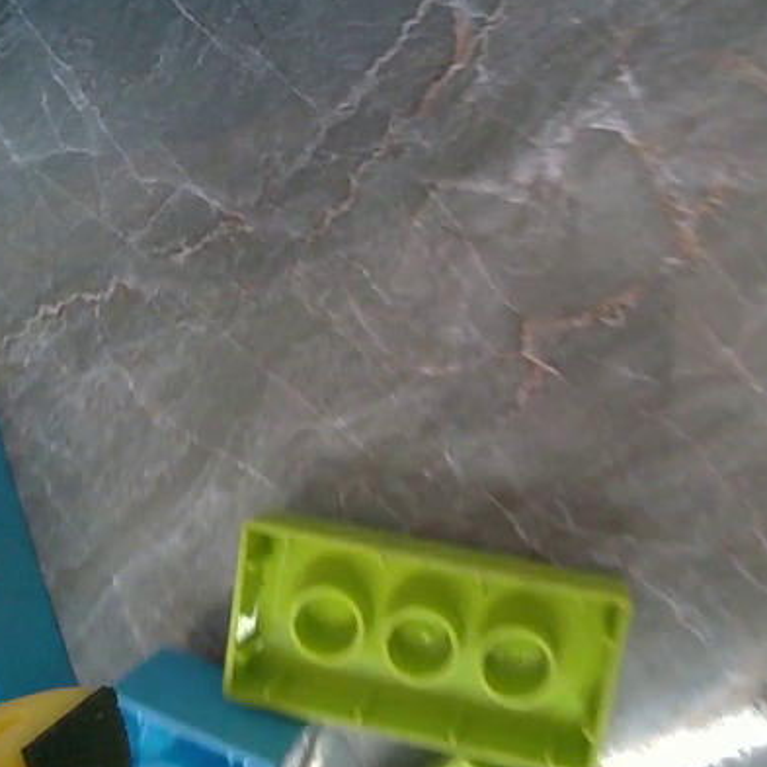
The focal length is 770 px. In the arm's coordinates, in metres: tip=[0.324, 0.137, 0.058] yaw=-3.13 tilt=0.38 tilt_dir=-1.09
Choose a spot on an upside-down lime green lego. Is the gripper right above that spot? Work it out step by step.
Upside-down lime green lego: at (428, 646)
Going straight down, the gripper lands at: (516, 634)
Error right in the image ≈ -0.015 m
Error up in the image ≈ -0.005 m
Image right, in the arm's axes = (cos(yaw), sin(yaw)) = (cos(-3.13), sin(-3.13)) = (-1.000, -0.012)
Image up, in the arm's axes = (-sin(yaw), cos(yaw)) = (0.012, -1.000)
Move = error right · image right + error up · image up = -0.015 · (-1.000, -0.012) + (-0.005) · (0.012, -1.000) = (0.015, 0.005) m
Target = tip + move = (0.324, 0.137) + (0.015, 0.005) = (0.339, 0.142) m
Distance to move = √(0.015² + 0.005²) = 0.016 m
Lined up (within 0.02 m)? 0.016 < 0.02, so yes
